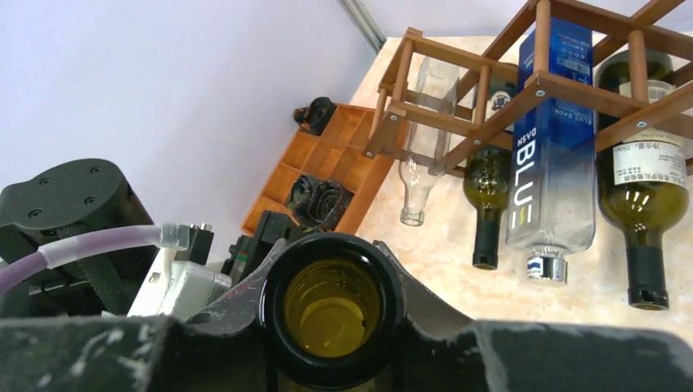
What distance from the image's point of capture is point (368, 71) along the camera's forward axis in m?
0.848

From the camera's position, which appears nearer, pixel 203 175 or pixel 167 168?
pixel 167 168

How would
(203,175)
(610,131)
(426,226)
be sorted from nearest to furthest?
(610,131) < (426,226) < (203,175)

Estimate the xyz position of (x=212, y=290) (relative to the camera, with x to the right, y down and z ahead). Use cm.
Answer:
(-6.3, 4.3, 16.5)

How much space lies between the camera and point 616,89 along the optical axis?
0.401m

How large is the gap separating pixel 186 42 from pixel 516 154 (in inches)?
22.29

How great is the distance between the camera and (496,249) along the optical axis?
1.407 ft

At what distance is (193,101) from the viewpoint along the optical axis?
65.1cm

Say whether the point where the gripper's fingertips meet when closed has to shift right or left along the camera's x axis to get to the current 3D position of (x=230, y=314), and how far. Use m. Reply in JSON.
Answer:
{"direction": "left", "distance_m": 0.020}

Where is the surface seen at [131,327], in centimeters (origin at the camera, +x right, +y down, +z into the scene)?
(-2.1, 1.2, 3.4)

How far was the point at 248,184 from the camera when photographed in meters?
0.781

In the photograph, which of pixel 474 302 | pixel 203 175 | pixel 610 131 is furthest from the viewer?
pixel 203 175

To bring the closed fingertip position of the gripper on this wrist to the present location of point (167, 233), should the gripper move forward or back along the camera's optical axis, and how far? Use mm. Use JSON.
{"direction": "forward", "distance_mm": 20}

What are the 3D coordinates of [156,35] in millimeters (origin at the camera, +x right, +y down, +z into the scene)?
(-316, -270, 580)

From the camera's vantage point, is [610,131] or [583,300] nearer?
[610,131]

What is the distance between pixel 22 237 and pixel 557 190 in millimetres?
401

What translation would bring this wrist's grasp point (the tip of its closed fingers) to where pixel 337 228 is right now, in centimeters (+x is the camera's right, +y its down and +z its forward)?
(-1.2, 3.2, 47.9)

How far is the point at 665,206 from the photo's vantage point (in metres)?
0.340

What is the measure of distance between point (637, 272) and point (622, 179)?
93 mm

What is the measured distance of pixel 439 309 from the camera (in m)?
0.079

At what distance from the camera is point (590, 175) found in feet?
1.129

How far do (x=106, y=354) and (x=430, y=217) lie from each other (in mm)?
582

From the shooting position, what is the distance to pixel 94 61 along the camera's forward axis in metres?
0.536

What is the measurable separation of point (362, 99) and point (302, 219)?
0.340m

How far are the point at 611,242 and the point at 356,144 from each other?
1.487 ft

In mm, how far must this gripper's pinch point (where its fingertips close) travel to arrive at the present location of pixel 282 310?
70
